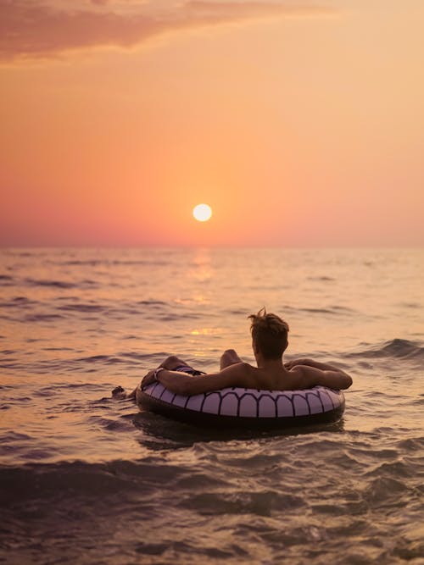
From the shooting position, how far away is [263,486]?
5074mm

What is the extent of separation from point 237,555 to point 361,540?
32.7 inches

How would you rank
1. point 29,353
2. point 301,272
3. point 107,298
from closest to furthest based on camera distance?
point 29,353, point 107,298, point 301,272

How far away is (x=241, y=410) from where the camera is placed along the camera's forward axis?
6559 millimetres

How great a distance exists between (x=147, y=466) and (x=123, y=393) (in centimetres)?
304

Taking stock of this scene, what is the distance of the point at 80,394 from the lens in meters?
8.83

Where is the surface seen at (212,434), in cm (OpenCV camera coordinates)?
(0, 157, 667)

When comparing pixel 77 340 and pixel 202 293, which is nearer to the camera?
pixel 77 340

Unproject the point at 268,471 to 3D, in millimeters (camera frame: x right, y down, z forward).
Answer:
(477, 1600, 5465)

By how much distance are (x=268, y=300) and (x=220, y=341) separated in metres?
14.4

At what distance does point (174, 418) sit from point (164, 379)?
45 centimetres

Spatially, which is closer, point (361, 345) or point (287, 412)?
point (287, 412)

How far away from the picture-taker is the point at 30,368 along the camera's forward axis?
422 inches

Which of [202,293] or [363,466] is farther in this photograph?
[202,293]

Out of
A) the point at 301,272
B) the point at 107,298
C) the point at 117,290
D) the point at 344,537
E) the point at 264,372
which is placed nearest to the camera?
the point at 344,537

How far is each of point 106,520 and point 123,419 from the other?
2866mm

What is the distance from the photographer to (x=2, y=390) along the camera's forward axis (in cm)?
893

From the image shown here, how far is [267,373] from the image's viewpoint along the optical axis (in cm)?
678

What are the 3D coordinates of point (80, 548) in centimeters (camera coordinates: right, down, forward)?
(-82, 167, 405)

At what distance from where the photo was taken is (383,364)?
11789 mm

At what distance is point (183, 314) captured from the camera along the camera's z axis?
21594 millimetres

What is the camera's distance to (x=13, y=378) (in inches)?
390

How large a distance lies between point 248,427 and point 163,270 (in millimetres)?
62546
